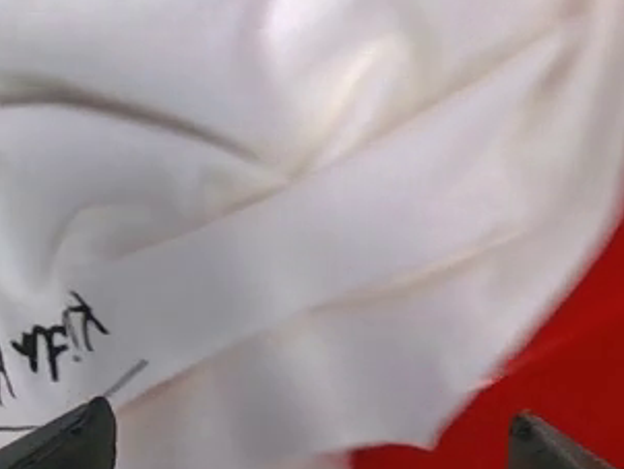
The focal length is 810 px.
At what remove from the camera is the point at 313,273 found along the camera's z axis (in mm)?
200

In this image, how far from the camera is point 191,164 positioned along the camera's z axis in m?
0.202

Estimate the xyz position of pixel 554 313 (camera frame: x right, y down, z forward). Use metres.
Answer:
(0.080, 0.026, 0.261)

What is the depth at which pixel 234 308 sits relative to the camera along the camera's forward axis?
0.198m

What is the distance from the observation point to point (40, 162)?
20.3cm

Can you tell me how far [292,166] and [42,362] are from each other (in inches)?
3.10

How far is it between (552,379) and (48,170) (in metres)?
0.160

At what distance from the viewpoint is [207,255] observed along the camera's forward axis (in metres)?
0.199

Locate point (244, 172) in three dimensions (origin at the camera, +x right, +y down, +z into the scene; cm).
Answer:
(-1.6, -1.5, 20.4)

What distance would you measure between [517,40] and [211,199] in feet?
0.289

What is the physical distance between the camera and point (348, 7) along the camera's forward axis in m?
0.201

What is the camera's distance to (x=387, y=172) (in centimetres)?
20.3

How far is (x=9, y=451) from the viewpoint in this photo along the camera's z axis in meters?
0.114

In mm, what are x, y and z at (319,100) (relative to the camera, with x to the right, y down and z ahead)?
(2, -32, 204)

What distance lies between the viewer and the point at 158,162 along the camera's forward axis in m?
0.202

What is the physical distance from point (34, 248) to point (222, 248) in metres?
0.047
